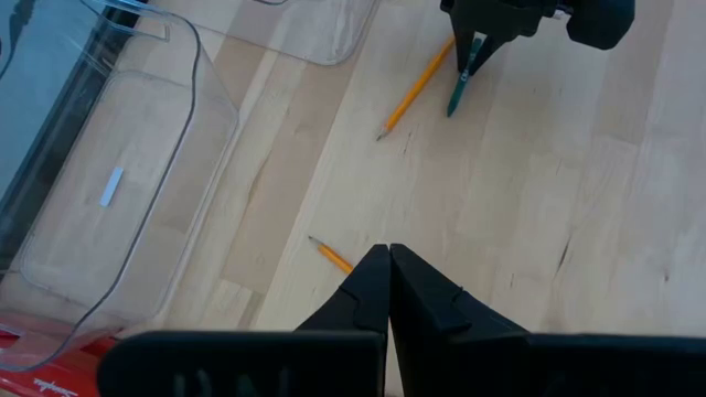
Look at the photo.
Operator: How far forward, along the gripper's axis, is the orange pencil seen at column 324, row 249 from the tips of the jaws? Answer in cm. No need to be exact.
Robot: 19 cm along the approach axis.
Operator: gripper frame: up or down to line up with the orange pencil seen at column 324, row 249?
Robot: Move the gripper down.
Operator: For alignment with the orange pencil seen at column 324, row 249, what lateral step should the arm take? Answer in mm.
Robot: 39 mm left, roughly.
